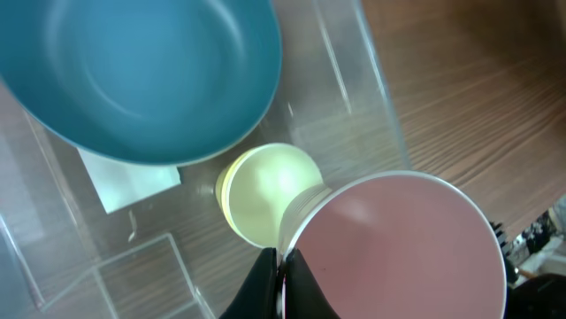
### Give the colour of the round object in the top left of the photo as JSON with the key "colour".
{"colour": "blue"}

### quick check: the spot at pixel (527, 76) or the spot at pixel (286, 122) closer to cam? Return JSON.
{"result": "spot at pixel (286, 122)"}

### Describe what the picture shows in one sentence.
A pink cup is held close to the camera above a clear container, with a blue bowl and a small cream-coloured round object below, and a brown wood-grain surface to the right.

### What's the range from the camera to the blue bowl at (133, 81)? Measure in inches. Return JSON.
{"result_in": 9.8}

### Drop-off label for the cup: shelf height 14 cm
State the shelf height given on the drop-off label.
14 cm

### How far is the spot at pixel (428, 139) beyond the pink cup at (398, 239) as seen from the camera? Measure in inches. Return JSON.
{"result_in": 11.3}

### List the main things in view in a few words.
blue bowl, pink cup, cream round object, clear bin

